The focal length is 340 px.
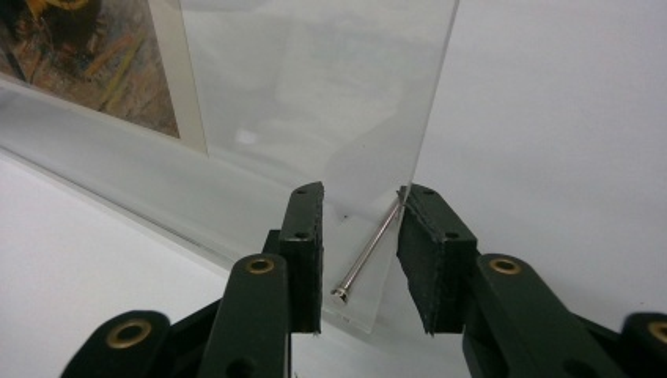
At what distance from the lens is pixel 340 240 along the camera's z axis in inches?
7.01

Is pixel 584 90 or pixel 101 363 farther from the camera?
pixel 584 90

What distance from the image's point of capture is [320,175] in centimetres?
20.4

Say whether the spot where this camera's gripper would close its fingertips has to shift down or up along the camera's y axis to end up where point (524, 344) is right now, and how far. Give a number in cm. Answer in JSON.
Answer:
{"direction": "down", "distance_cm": 1.7}

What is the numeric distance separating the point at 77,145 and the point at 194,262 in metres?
0.13

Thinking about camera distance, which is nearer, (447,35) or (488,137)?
(488,137)

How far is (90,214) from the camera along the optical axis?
0.19 meters

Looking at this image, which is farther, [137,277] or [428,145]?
[428,145]

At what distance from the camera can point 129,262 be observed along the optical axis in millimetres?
173

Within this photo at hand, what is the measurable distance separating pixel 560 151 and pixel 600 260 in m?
0.06

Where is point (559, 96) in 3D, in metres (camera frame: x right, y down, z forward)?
(0.141, -0.057, 0.212)

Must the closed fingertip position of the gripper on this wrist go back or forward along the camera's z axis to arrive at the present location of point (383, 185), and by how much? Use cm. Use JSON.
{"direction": "forward", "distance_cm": 8.4}

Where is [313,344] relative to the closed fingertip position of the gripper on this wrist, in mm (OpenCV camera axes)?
(-17, 59, 31)

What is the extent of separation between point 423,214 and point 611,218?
0.13 meters

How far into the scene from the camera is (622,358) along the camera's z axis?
0.06 metres

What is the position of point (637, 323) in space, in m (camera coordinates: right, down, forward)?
(0.054, 0.024, 0.061)

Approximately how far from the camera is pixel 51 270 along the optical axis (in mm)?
174

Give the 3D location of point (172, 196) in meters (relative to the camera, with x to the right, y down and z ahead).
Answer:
(-0.092, 0.004, 0.196)

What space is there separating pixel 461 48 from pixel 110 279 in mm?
263

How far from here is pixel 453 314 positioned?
0.08 meters

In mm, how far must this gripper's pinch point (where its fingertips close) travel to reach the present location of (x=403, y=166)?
96

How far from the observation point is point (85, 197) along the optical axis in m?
0.20

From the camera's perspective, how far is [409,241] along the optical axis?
0.10 m

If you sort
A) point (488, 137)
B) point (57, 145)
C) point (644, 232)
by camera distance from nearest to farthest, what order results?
point (644, 232) → point (488, 137) → point (57, 145)

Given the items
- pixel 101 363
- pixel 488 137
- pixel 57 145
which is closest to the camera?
pixel 101 363

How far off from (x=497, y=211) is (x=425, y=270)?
106 mm

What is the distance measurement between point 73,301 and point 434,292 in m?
0.17
